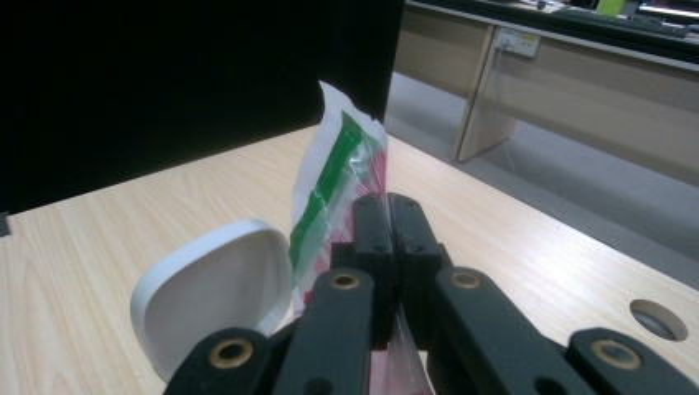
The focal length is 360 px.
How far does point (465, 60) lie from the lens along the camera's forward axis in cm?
173.4

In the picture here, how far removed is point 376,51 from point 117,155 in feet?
3.193

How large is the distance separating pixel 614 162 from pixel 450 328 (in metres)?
2.687

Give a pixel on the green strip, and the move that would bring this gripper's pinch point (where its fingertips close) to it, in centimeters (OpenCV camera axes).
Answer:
(330, 185), offset (-1.6, -1.2, 3.7)

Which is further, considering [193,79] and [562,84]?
[562,84]

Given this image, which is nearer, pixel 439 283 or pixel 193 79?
pixel 439 283

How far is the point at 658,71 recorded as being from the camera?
4.198ft

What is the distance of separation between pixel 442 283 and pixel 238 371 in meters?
0.039

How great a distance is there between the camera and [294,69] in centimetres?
99.4

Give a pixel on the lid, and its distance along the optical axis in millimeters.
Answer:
[208,288], 156 millimeters

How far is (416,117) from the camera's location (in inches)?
96.03

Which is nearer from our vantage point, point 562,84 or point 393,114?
point 562,84

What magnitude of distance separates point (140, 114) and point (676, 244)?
213.8 cm

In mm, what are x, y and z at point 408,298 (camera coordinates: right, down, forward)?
(13, 23, 80)

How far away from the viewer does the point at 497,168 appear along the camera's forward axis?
2022 mm

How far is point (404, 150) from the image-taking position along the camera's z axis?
616 millimetres

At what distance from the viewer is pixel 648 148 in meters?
1.406

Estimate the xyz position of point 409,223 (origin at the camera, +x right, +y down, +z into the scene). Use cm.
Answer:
(1.6, 0.7, 9.5)

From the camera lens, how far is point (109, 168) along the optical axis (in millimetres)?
718
